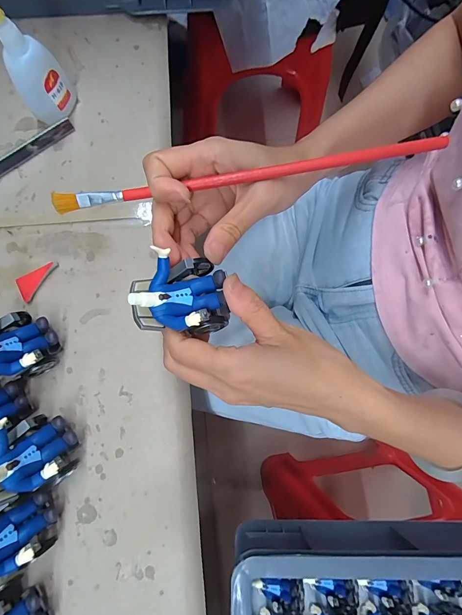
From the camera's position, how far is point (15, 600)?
0.226 meters

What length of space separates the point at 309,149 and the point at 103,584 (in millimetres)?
352

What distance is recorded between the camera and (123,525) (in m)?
0.245

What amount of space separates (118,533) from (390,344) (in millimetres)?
282

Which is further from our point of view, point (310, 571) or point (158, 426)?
point (310, 571)

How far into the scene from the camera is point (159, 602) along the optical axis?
9.22 inches

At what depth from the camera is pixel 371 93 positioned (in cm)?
29.0

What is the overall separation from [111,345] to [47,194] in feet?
0.497

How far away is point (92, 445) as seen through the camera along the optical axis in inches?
10.20

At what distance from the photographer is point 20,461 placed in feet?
0.709

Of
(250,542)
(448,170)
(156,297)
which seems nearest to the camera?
(156,297)

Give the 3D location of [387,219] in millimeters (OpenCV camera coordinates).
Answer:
(148, -83, 325)

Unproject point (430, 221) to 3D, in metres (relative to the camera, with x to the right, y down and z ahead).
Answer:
(0.167, -0.072, 0.290)

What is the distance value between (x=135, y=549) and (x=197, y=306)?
18.5 centimetres

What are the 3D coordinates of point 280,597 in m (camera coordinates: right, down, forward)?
(0.061, 0.358, 0.411)

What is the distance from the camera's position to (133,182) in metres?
0.309

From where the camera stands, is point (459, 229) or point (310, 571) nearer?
point (459, 229)

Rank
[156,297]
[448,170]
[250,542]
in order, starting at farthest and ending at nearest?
[250,542] > [448,170] > [156,297]

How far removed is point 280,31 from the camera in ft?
1.697

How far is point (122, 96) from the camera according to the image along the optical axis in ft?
1.067

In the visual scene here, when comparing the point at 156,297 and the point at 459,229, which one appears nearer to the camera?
the point at 156,297

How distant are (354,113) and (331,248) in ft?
0.452

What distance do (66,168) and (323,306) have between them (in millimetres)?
291
